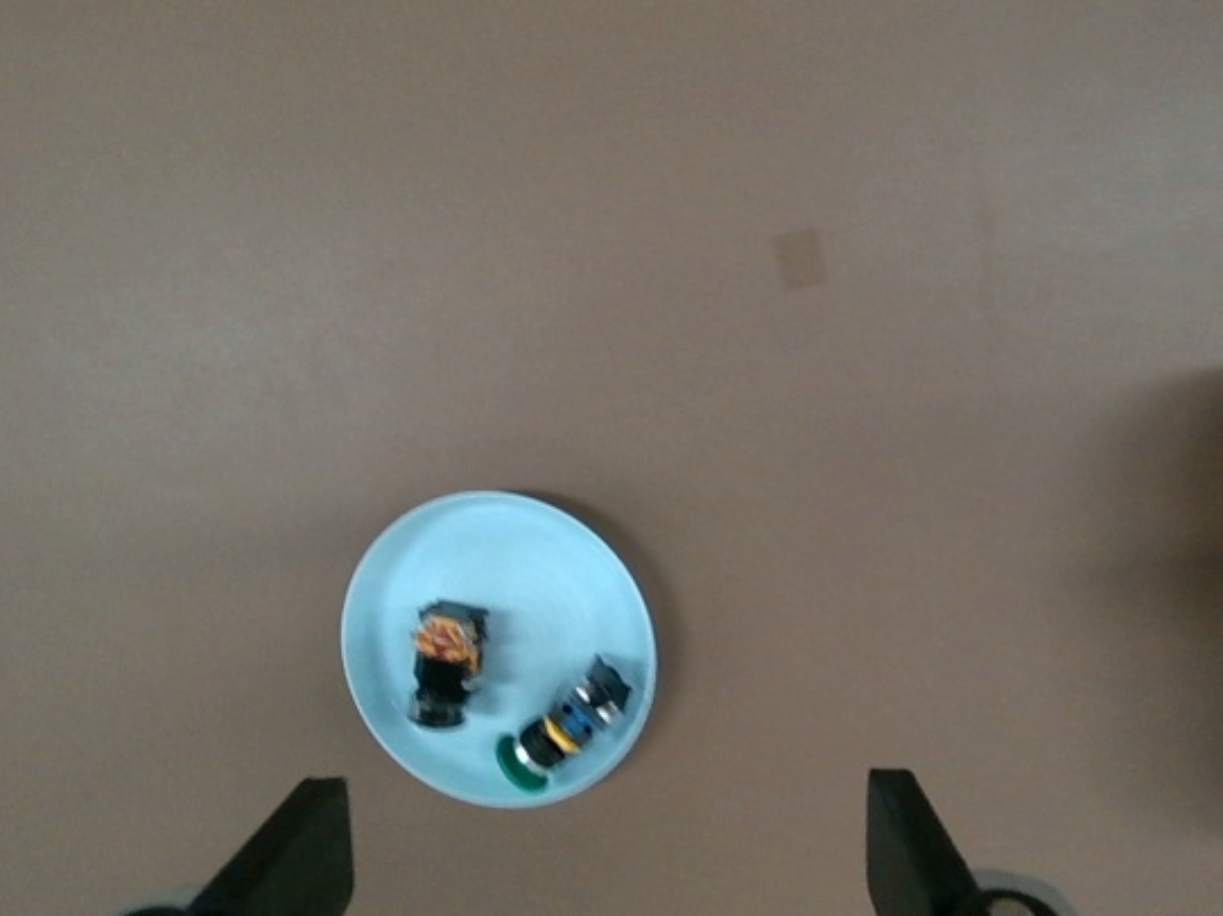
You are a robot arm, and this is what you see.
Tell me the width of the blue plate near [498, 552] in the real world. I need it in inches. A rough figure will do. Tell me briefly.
The blue plate near [498, 552] measures 7in across.
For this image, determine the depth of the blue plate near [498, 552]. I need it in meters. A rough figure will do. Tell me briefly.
The blue plate near [498, 552] appears at a camera distance of 0.50m.
